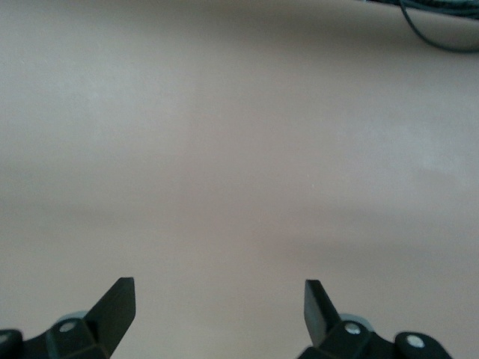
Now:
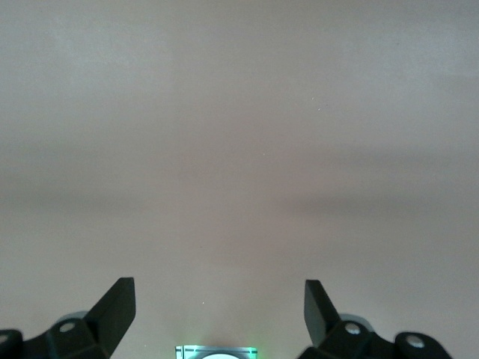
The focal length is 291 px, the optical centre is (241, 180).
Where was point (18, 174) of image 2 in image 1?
[24, 212]
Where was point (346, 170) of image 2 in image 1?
[333, 242]
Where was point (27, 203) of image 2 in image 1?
[26, 240]
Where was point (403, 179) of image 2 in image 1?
[385, 256]
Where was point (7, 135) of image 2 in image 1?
[23, 175]
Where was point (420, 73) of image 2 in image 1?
[402, 164]
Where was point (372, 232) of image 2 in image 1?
[354, 304]
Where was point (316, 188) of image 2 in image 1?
[305, 257]
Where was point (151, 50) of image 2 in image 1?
[170, 118]
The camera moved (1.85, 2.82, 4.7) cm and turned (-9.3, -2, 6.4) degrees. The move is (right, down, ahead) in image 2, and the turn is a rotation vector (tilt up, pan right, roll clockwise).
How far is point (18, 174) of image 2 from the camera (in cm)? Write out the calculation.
Same point in image 1: (24, 212)
Lens distortion: small
With the camera's turn undone = (24, 212) rotated by (9.3, 2, -6.4) degrees = (44, 187)
Shift in x = 44 - 18 = 26 px
Pixels from centre = 44 - 241 = -197 px
Depth = (focal length * move right - pixels from centre * move ahead) / shift = (291 * 1.85 - (-197) * 4.7) / 26 = (538.35 - (-925.9)) / 26 = 1464.25 / 26 = 56.3 cm
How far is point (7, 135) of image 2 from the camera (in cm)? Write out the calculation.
Same point in image 1: (23, 175)
Lens distortion: small
With the camera's turn undone = (23, 175) rotated by (9.3, 2, -6.4) degrees = (35, 152)
Shift in x = 35 - 7 = 28 px
Pixels from centre = 35 - 241 = -206 px
Depth = (focal length * move right - pixels from centre * move ahead) / shift = (291 * 1.85 - (-206) * 4.7) / 28 = (538.35 - (-968.2)) / 28 = 1506.55 / 28 = 53.8 cm
